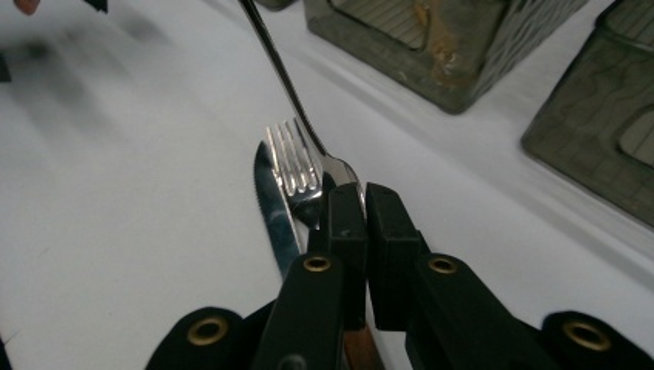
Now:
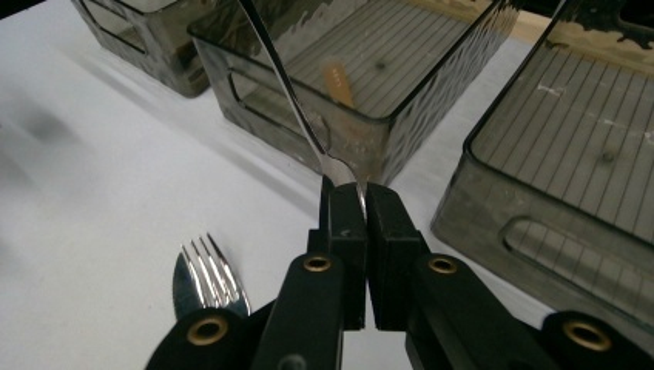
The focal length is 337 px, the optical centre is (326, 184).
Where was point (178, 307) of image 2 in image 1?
[258, 186]
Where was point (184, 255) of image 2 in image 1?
[267, 140]
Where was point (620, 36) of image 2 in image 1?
out of view
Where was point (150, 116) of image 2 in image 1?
[235, 24]
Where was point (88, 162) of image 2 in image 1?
[177, 60]
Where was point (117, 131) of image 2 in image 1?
[204, 36]
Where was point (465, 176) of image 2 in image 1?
[589, 60]
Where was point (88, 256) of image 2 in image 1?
[176, 137]
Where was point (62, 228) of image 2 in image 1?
[153, 112]
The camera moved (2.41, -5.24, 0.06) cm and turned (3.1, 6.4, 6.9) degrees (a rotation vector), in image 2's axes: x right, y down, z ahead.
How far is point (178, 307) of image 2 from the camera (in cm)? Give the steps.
Same point in image 1: (258, 186)
Lens distortion: small
Without the rotation = (258, 186) rotated by (-3.1, -6.4, -6.9) degrees = (219, 215)
Disparity in y = 215 − 307 = -92 px
Pixels from centre = 215 − 184 = 31 px
Depth = (focal length × move down − pixels from centre × move ahead) ÷ disparity = (337 × (-5.24) − 31 × 0.06) ÷ (-92) = (-1765.88 − 1.86) ÷ (-92) = -1767.74 ÷ (-92) = 19.2 cm
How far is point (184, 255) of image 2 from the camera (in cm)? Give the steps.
Same point in image 1: (267, 140)
Lens distortion: small
Without the rotation = (267, 140) rotated by (-3.1, -6.4, -6.9) degrees = (224, 167)
Disparity in y = 167 − 255 = -88 px
Pixels from centre = 167 − 184 = -17 px
Depth = (focal length × move down − pixels from centre × move ahead) ÷ disparity = (337 × (-5.24) − (-17) × 0.06) ÷ (-88) = (-1765.88 − (-1.02)) ÷ (-88) = -1764.86 ÷ (-88) = 20.1 cm
